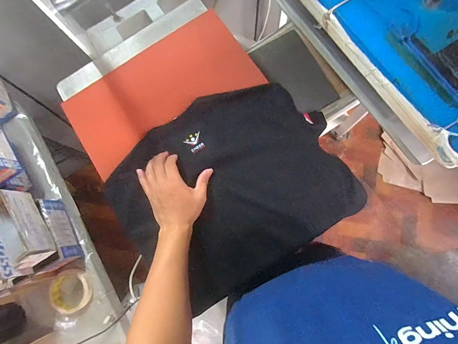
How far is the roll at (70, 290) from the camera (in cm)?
62.1
